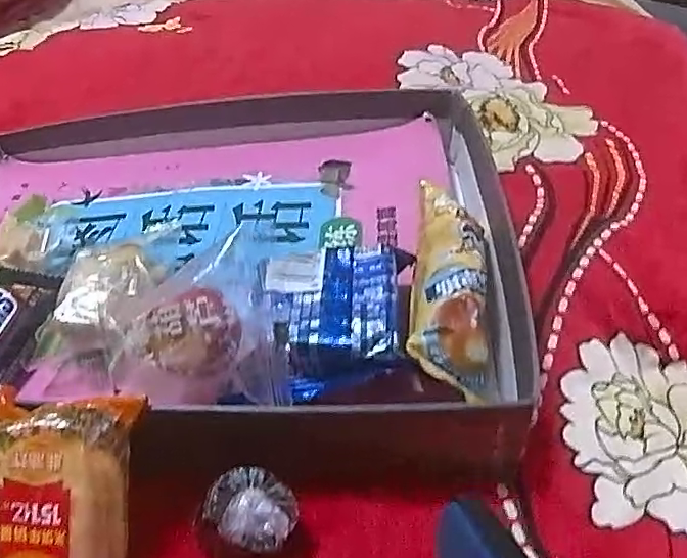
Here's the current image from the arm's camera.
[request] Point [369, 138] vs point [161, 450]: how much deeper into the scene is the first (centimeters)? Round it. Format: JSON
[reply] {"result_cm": 16}
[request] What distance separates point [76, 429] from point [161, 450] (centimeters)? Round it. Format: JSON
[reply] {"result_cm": 4}
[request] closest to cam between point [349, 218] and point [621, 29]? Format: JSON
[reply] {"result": "point [349, 218]"}
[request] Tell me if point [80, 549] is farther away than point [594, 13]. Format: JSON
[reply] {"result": false}
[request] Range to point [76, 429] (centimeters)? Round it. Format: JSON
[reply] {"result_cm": 16}
